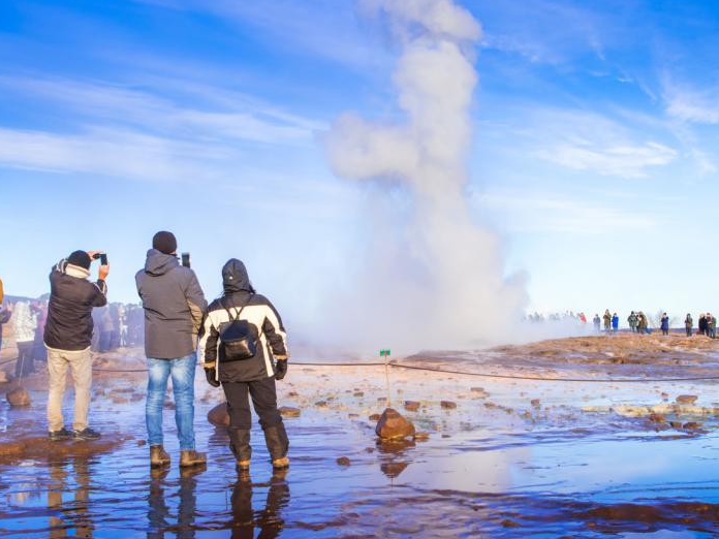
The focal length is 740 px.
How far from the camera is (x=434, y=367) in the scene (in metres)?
27.3

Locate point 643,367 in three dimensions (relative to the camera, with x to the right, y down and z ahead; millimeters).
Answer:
(11257, 3881, 28835)

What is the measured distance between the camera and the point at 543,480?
6.78m

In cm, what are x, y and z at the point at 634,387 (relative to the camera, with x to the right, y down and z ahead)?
(700, 301, 1848)

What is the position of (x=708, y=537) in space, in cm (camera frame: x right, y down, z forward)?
(235, 181, 486)

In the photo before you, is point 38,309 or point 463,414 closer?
point 463,414

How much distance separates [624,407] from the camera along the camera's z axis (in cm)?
1346

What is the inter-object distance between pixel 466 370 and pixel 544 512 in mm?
20952

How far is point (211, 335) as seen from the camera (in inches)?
303

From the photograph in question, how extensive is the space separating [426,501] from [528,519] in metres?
0.96

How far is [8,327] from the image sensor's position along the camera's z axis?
26.0 m

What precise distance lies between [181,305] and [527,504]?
430 cm

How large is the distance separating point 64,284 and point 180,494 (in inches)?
160

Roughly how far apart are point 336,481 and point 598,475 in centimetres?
251

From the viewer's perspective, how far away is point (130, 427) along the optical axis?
11398 millimetres

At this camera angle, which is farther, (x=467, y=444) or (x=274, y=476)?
(x=467, y=444)

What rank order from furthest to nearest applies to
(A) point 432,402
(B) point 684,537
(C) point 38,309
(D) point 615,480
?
(C) point 38,309 > (A) point 432,402 > (D) point 615,480 > (B) point 684,537

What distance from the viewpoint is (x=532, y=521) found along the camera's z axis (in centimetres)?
532

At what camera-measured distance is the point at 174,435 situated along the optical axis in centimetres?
1064

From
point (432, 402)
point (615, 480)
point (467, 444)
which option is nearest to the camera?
point (615, 480)

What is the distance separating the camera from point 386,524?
5.35 metres

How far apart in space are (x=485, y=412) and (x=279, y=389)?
22.3 ft

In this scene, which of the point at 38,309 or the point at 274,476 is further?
the point at 38,309
